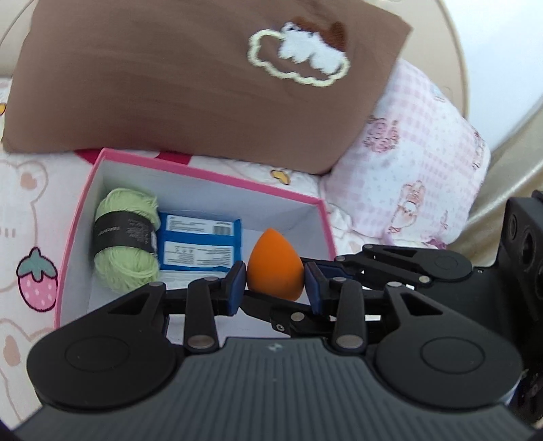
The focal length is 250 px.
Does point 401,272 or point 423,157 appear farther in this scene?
point 423,157

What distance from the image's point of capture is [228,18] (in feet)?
0.87

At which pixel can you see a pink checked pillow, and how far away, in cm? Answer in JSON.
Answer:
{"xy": [417, 163], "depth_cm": 49.3}

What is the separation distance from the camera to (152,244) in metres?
0.25

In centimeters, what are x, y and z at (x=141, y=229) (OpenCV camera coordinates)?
(-13.7, 2.1, 23.8)

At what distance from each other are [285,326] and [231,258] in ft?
0.65

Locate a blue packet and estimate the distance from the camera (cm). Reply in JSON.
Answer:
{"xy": [199, 246], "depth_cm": 31.4}

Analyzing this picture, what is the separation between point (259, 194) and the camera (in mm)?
313

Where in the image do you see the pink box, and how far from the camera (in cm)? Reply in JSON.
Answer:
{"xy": [210, 176], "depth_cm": 27.8}

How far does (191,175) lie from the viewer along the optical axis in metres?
0.27

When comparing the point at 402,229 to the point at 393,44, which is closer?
the point at 393,44

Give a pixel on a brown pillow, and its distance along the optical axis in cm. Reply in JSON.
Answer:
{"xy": [190, 78], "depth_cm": 29.0}

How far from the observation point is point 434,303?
2.83 inches

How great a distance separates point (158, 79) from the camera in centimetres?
27.2

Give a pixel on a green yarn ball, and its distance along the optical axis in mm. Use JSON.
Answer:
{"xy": [126, 241], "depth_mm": 216}

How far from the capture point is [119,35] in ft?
0.72

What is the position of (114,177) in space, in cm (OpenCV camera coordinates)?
(-18.0, -3.6, 24.4)

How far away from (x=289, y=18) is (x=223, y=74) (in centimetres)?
12.9

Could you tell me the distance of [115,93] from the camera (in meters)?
0.26

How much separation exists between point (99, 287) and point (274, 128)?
13.28 inches

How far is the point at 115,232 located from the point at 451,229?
849mm

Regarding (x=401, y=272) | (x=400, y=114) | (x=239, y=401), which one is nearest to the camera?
(x=239, y=401)
